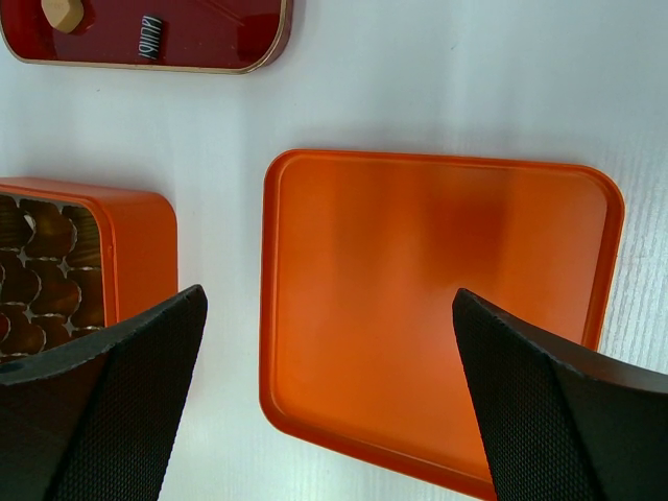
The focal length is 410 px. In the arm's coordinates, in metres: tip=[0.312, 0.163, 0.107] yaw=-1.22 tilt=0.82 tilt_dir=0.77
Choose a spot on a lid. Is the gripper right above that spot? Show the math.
Lid: at (377, 235)
Going straight down, the gripper lands at: (394, 261)
Error right in the image ~ -0.011 m
Error up in the image ~ 0.015 m
Image right, in the arm's axes = (cos(yaw), sin(yaw)) = (cos(-1.22), sin(-1.22)) = (0.344, -0.939)
Image up, in the arm's axes = (-sin(yaw), cos(yaw)) = (0.939, 0.344)
Move = error right * image right + error up * image up = -0.011 * (0.344, -0.939) + 0.015 * (0.939, 0.344) = (0.010, 0.015) m
Goal = tip + move = (0.312, 0.163) + (0.010, 0.015) = (0.322, 0.178) m
Length of the move = sqrt(0.010**2 + 0.015**2) = 0.018 m
Lined up (within 0.02 m)? 0.018 < 0.02, so yes
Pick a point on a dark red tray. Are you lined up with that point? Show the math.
Dark red tray: at (210, 36)
Going straight down, the gripper lands at: (394, 261)
Error right in the image ~ -0.118 m
Error up in the image ~ 0.134 m
Image right, in the arm's axes = (cos(yaw), sin(yaw)) = (cos(-1.22), sin(-1.22)) = (0.344, -0.939)
Image up, in the arm's axes = (-sin(yaw), cos(yaw)) = (0.939, 0.344)
Move = error right * image right + error up * image up = -0.118 * (0.344, -0.939) + 0.134 * (0.939, 0.344) = (0.085, 0.157) m
Goal = tip + move = (0.312, 0.163) + (0.085, 0.157) = (0.397, 0.320) m
Length of the move = sqrt(0.085**2 + 0.157**2) = 0.179 m
Lined up (within 0.02 m)? 0.179 >= 0.02, so no
